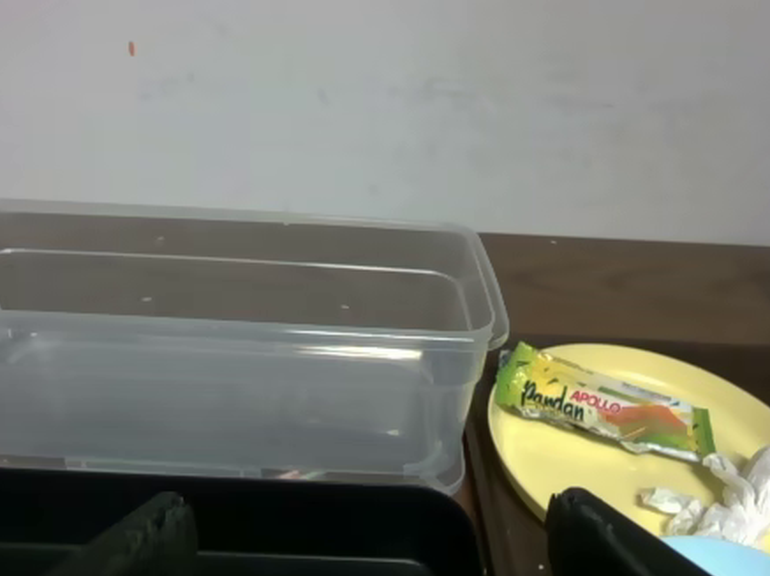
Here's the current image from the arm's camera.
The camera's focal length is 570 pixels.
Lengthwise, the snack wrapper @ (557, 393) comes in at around 13.4 centimetres.
